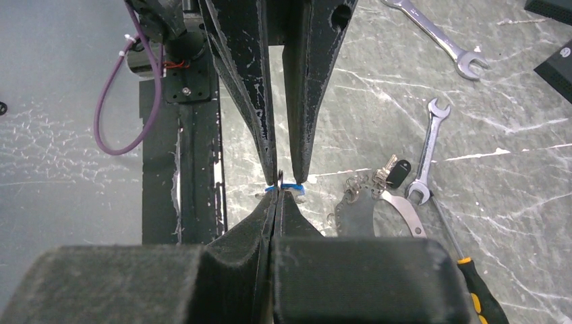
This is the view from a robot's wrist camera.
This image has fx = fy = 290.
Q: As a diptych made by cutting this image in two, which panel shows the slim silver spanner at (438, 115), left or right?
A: Right.
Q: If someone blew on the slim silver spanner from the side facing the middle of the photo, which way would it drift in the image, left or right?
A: Right.
